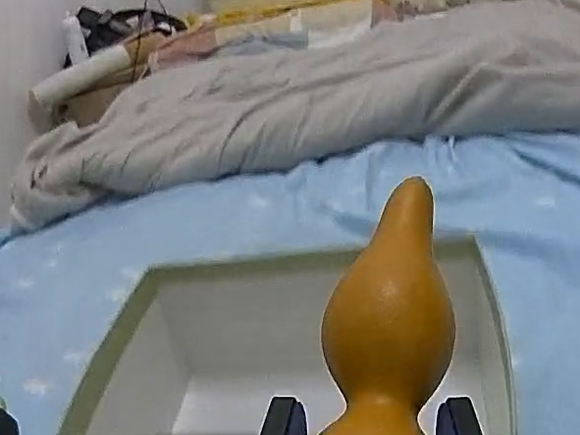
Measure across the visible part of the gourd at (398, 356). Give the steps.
True size ≈ 2.6 cm
Opposite edges: (323, 350), (449, 361)
Size in pixels = sqrt((449 - 323)^2 + (361 - 350)^2) = 126 px
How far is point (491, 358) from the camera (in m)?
0.370
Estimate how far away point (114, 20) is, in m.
1.780
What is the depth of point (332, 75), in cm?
88.6
